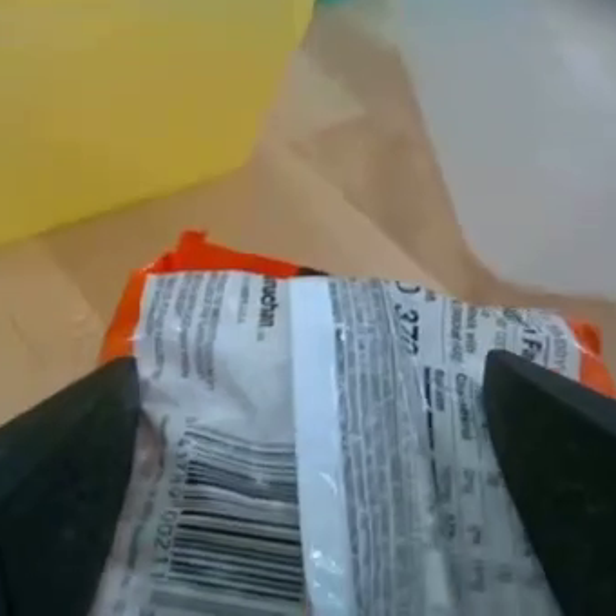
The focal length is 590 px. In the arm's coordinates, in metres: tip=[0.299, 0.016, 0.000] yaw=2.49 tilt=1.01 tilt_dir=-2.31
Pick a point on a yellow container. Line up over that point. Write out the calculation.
Yellow container: pixel (38, 91)
Spot straight below the gripper: (313, 392)
Gap right in the picture ≈ -0.064 m
Gap up in the picture ≈ 0.072 m
Picture right, in the arm's axes = (cos(yaw), sin(yaw)) = (cos(2.49), sin(2.49)) = (-0.795, 0.606)
Picture up, in the arm's axes = (-sin(yaw), cos(yaw)) = (-0.606, -0.795)
Move = gap right × picture right + gap up × picture up = -0.064 × (-0.795, 0.606) + 0.072 × (-0.606, -0.795) = (0.007, -0.096) m
Goal = tip + move = (0.299, 0.016) + (0.007, -0.096) = (0.306, -0.080) m
Distance to move = √(0.007² + (-0.096)²) = 0.096 m
Lined up before moving (within 0.02 m)? 0.096 ≥ 0.02, so no
